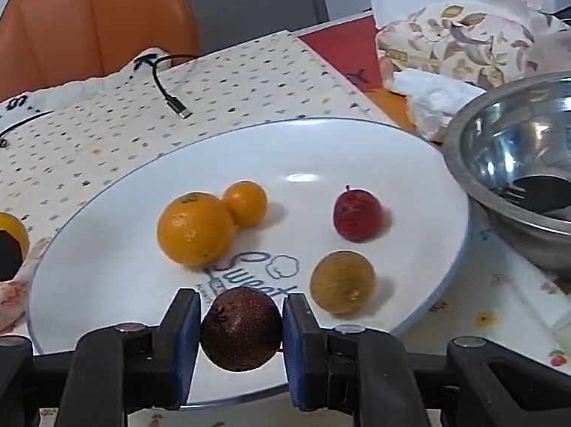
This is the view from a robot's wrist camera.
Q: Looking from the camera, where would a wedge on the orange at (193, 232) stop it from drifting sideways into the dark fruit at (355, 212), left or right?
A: right
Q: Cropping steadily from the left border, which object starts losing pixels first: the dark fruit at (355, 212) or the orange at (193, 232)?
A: the orange
